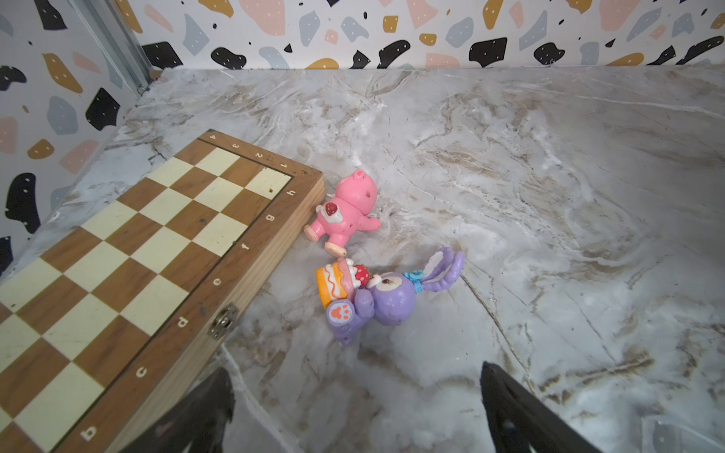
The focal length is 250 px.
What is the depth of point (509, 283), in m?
0.185
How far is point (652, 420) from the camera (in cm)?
14.0
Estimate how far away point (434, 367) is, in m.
0.154
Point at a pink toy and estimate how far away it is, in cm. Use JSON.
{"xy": [343, 218], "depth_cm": 18.4}
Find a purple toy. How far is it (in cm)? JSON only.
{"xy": [386, 302], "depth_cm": 14.4}
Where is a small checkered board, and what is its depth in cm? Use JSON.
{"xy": [109, 308], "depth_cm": 13.9}
